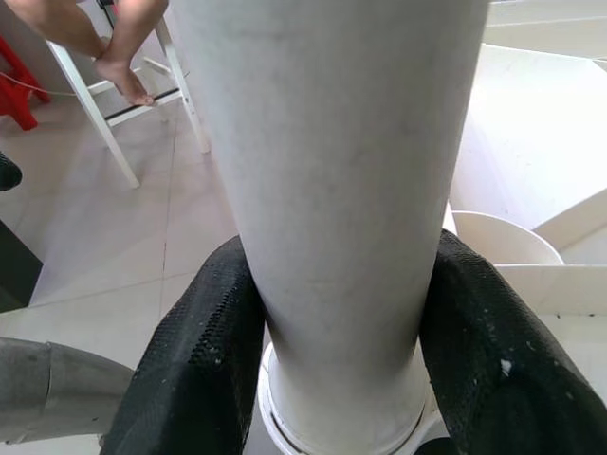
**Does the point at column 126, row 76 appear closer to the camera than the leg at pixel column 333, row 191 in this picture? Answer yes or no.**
no

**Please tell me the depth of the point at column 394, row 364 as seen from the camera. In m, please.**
0.081 meters

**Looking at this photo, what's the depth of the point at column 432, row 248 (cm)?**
6.2 centimeters

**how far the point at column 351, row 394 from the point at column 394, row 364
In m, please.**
0.012 meters

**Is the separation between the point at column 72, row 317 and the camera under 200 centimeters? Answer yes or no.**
yes

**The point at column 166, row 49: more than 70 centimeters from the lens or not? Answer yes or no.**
yes

